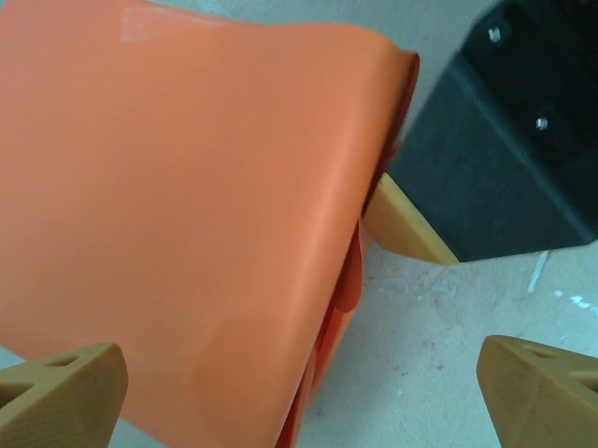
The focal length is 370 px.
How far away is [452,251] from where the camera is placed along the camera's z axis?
4.28 inches

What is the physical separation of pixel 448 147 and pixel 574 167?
0.03 m

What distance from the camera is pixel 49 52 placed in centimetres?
16.1

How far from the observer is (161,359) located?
11.9 cm

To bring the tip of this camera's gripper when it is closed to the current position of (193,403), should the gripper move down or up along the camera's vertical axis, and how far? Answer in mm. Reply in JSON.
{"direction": "down", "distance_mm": 23}

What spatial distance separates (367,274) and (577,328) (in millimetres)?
91

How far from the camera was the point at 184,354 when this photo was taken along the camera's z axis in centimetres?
11.7

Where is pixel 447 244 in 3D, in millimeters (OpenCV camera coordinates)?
(45, 7, 109)

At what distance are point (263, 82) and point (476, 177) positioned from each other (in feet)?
0.25

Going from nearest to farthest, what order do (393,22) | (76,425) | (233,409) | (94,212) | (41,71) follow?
(76,425), (233,409), (94,212), (41,71), (393,22)

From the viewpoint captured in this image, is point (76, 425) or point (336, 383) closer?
point (76, 425)

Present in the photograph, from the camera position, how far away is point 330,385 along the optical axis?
0.17 m

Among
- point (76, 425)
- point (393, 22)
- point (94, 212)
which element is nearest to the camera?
point (76, 425)

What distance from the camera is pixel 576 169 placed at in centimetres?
8.2

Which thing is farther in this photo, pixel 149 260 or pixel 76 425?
pixel 149 260

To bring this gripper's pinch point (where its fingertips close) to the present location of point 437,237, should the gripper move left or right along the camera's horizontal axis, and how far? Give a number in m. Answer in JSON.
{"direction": "right", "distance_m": 0.042}

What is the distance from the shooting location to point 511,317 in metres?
0.16

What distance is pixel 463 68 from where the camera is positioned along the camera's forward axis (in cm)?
8.9

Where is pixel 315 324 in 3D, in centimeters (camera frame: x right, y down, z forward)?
(0.6, 3.0, 10.8)

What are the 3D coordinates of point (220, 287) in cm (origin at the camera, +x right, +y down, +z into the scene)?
(-2.4, 2.1, 11.6)

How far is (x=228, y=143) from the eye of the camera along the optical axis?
126 mm

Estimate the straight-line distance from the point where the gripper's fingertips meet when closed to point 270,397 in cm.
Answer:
2.2

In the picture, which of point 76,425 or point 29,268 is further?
point 29,268

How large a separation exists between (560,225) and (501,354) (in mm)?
34

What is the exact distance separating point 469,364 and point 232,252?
0.12 metres

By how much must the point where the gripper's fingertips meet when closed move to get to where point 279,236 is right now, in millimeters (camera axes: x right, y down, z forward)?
(-5, -30, 18)
